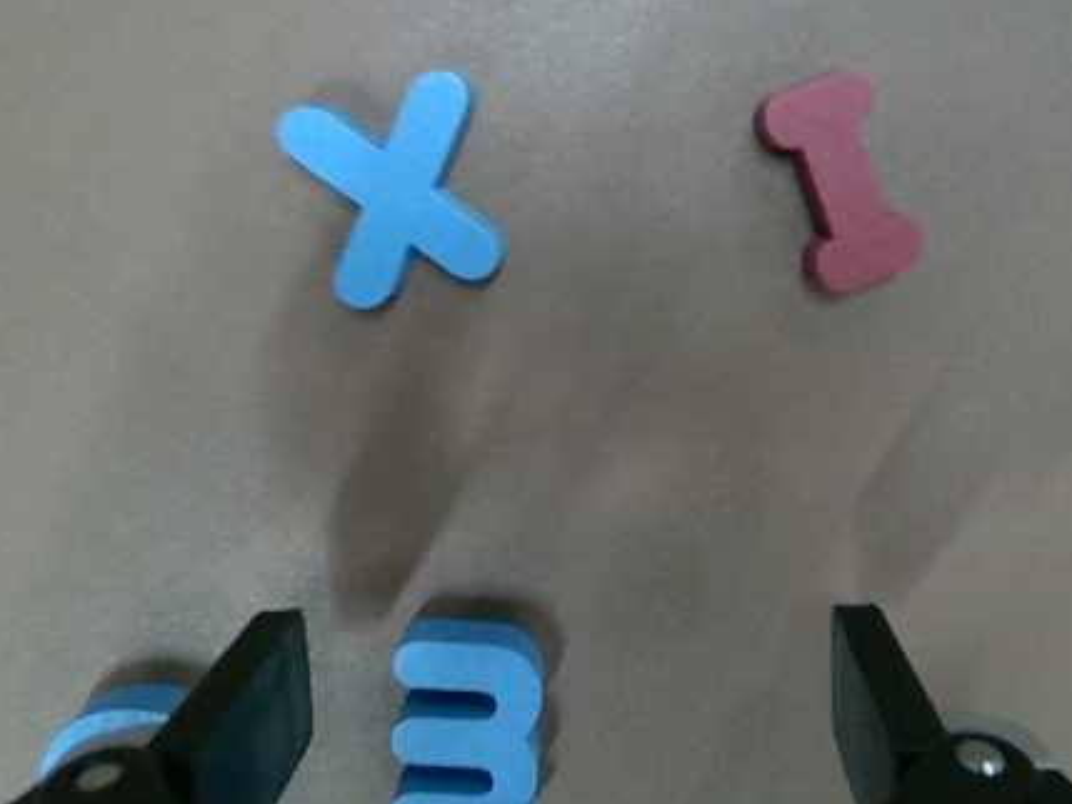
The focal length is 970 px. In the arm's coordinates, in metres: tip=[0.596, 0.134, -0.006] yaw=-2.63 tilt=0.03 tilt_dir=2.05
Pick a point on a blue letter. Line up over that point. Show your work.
Blue letter: at (468, 730)
Spot straight below the gripper: (571, 627)
Offset right in the picture: about -0.017 m
Offset up in the picture: about -0.014 m
Picture right, in the arm's axes = (cos(yaw), sin(yaw)) = (cos(-2.63), sin(-2.63)) = (-0.872, -0.490)
Picture up, in the arm's axes = (-sin(yaw), cos(yaw)) = (0.490, -0.872)
Move = offset right * picture right + offset up * picture up = -0.017 * (-0.872, -0.490) + (-0.014) * (0.490, -0.872) = (0.008, 0.021) m
New position = tip + move = (0.596, 0.134) + (0.008, 0.021) = (0.604, 0.155) m
Length of the move = sqrt(0.008^2 + 0.021^2) = 0.022 m
Lined up already (within 0.02 m)? 0.022 >= 0.02, so no
